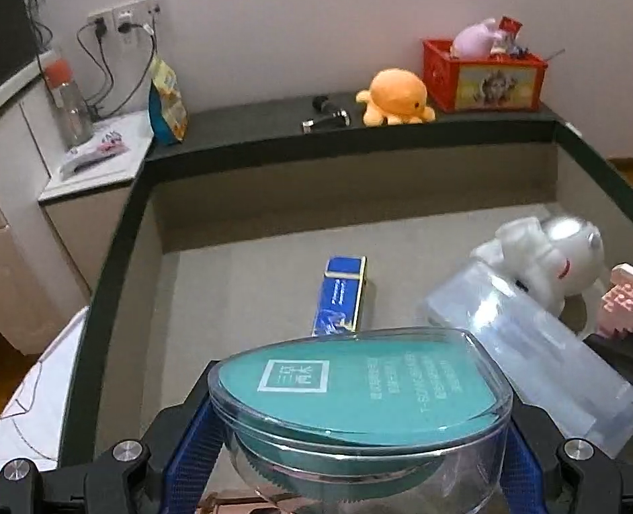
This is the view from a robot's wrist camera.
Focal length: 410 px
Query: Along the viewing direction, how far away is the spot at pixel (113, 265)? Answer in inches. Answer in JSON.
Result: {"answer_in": 7.0}
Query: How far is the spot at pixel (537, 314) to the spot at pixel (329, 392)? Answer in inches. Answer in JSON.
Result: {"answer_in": 3.1}
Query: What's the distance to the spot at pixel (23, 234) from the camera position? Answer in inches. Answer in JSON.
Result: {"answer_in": 31.3}
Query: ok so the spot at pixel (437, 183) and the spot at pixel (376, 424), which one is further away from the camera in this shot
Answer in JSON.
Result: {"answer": "spot at pixel (437, 183)"}
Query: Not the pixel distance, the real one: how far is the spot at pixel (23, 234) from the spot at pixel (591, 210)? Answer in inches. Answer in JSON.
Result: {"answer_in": 40.9}
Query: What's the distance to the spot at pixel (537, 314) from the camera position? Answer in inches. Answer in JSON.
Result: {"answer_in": 4.8}
